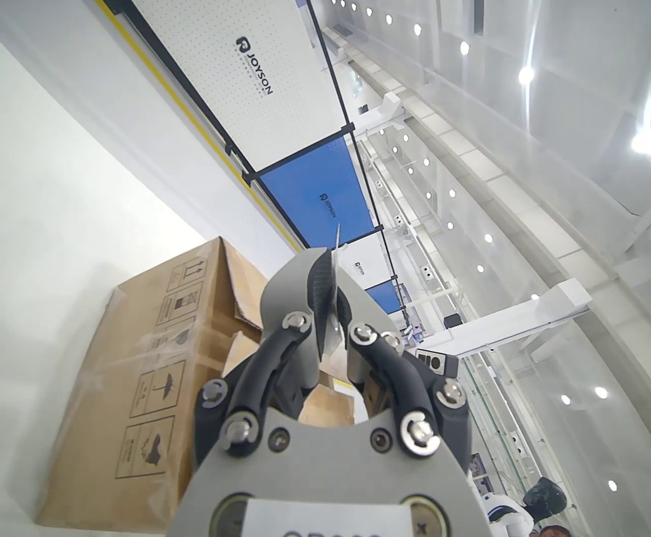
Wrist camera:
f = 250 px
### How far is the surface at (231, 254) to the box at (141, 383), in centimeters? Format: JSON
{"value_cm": 13}

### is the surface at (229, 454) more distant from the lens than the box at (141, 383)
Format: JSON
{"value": false}

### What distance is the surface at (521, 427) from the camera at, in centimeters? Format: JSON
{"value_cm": 548}

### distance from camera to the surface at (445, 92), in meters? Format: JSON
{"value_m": 6.14}

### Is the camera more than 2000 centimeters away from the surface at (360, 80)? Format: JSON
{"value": false}

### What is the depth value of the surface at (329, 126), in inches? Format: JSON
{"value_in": 84}

